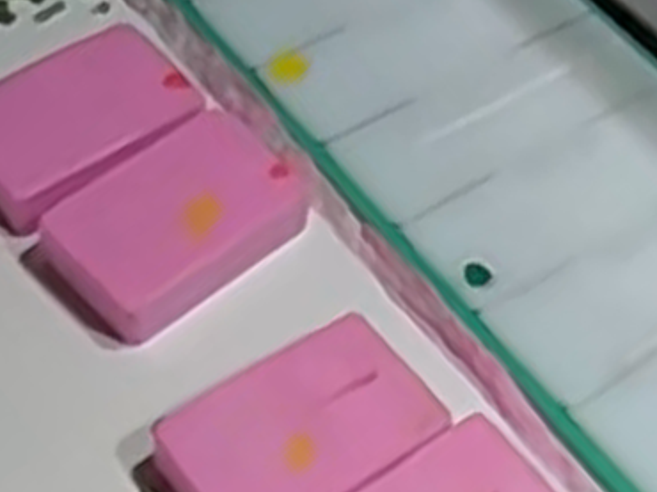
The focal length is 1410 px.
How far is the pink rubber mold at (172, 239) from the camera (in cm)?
40.3
